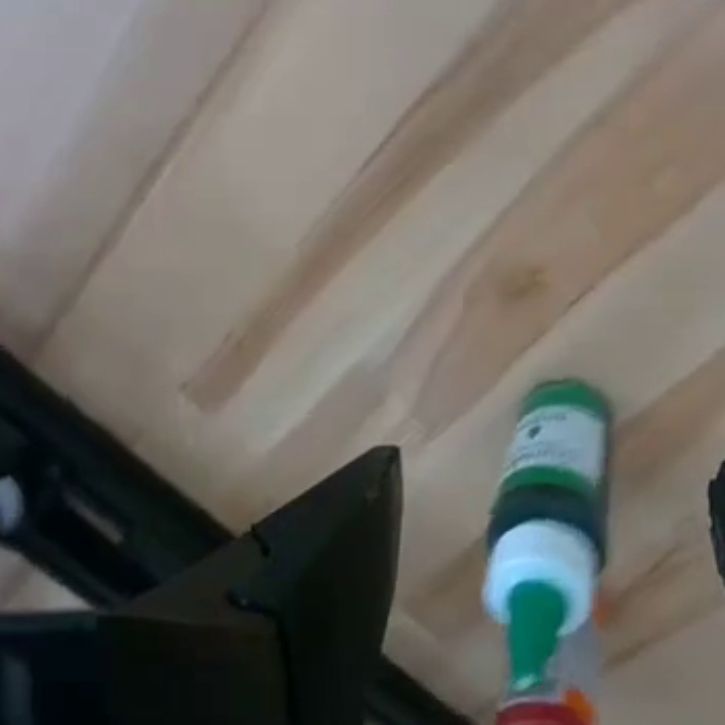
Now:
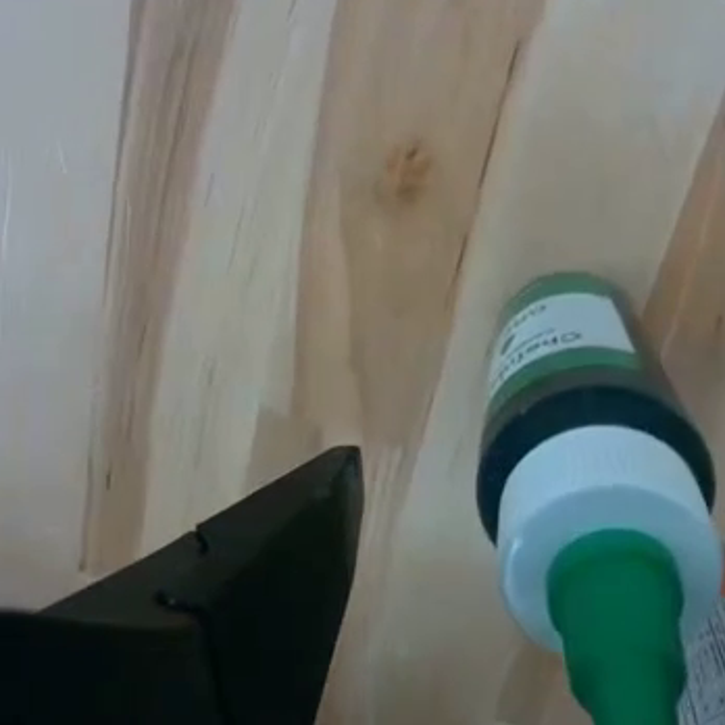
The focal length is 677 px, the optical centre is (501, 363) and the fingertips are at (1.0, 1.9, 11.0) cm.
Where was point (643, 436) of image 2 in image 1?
[577, 534]
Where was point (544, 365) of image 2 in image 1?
[549, 472]
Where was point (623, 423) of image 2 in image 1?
[570, 522]
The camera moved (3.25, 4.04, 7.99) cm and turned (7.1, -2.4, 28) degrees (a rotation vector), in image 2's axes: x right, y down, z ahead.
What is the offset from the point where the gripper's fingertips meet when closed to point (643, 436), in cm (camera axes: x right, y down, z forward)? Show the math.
Match in image 1: (577, 534)
Lens distortion: small
Corrected for the turn = (577, 534) rotated by (-7.1, 2.4, -28) degrees = (703, 559)
Disparity in y = 559 − 436 = 123 px
Pixels from centre = 559 − 363 = 196 px
Depth = (focal length × move down − pixels from centre × move ahead) ÷ disparity = (677 × 4.04 − 196 × 7.99) ÷ 123 = (2735.08 − 1566.04) ÷ 123 = 1169.04 ÷ 123 = 9.5 cm
Right of the camera = (x − centre x) × depth ÷ focal length = (643 − 501) × 9.5 ÷ 677 = 2.0 cm
Down from the camera = (y − centre y) × depth ÷ focal length = (436 − 363) × 9.5 ÷ 677 = 1.0 cm
From the fingertips = (right, down, depth) − fingertips = (2.0, 1.0, 9.5) − (1.0, 1.9, 11.0) = (1.0, -0.9, -1.5) cm
Between the fingers? maybe
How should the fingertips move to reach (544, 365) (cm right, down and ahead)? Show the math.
Match in image 1: (549, 472)
Lens distortion: small
Corrected for the turn = (549, 472) rotated by (-7.1, 2.4, -28) degrees = (646, 514)
Disparity in y = 514 − 365 = 149 px
Pixels from centre = 514 − 363 = 151 px
Depth = (focal length × move down − pixels from centre × move ahead) ÷ disparity = (677 × 4.04 − 151 × 7.99) ÷ 149 = (2735.08 − 1206.49) ÷ 149 = 1528.59 ÷ 149 = 10.3 cm
Right of the camera = (x − centre x) × depth ÷ focal length = (544 − 501) × 10.3 ÷ 677 = 0.7 cm
Down from the camera = (y − centre y) × depth ÷ focal length = (365 − 363) × 10.3 ÷ 677 = 0.0 cm
From the fingertips = (right, down, depth) − fingertips = (0.7, 0.0, 10.3) − (1.0, 1.9, 11.0) = (-0.3, -1.9, -0.7) cm
Between the fingers? no
